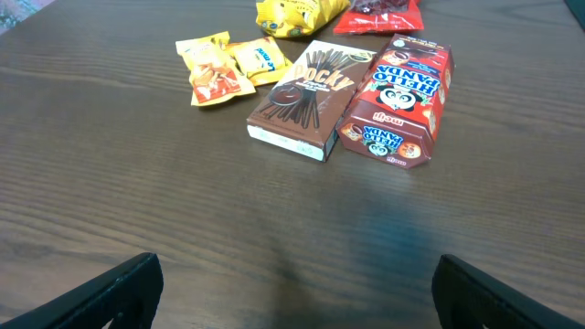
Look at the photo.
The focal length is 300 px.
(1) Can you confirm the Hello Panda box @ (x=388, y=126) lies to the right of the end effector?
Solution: Yes.
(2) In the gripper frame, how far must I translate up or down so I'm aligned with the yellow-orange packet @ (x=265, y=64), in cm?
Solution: 2.8 up
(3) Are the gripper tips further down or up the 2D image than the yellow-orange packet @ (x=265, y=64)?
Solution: Down.
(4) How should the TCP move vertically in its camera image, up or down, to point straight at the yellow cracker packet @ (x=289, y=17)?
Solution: up
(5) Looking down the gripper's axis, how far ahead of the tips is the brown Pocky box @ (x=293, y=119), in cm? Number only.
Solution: 18.3
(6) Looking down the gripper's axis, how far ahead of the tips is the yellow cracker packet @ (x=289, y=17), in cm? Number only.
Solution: 32.5
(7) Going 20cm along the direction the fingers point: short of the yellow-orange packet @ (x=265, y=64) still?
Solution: Yes.
